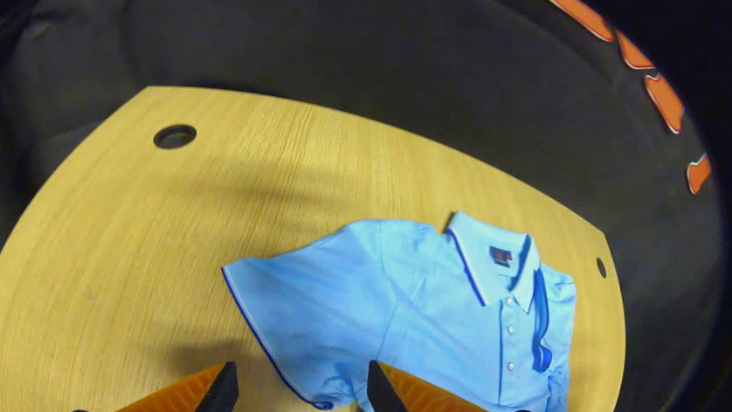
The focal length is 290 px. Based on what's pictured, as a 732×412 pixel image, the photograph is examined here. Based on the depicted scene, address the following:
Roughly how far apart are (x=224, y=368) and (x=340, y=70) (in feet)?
1.286

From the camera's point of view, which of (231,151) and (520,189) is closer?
(231,151)

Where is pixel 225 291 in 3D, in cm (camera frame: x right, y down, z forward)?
(-10.8, 7.5, 18.7)

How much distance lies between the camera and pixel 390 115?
413 millimetres

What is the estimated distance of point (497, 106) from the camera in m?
0.356

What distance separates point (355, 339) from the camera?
20.1 centimetres

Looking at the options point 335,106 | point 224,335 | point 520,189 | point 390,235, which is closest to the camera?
point 224,335

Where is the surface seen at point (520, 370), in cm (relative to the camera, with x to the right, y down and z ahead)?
(19.5, 19.5, 23.3)

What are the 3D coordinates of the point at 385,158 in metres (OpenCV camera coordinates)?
(0.029, -0.074, 0.379)

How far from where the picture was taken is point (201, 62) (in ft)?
1.048

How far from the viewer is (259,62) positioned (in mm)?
330

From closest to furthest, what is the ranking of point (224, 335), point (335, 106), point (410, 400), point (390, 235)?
point (410, 400) → point (224, 335) → point (390, 235) → point (335, 106)

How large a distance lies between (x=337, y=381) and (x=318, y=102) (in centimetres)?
40.7

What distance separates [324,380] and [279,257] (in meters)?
0.123

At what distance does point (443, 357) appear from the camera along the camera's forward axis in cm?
21.1

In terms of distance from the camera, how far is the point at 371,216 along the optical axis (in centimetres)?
29.8

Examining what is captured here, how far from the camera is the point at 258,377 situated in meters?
0.153

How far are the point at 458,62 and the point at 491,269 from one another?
291 mm

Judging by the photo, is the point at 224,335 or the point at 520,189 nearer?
the point at 224,335

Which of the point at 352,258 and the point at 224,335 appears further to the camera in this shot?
the point at 352,258

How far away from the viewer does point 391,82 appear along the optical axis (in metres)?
0.354

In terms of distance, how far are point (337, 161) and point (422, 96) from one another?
170 millimetres

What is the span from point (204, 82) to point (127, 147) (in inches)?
7.26
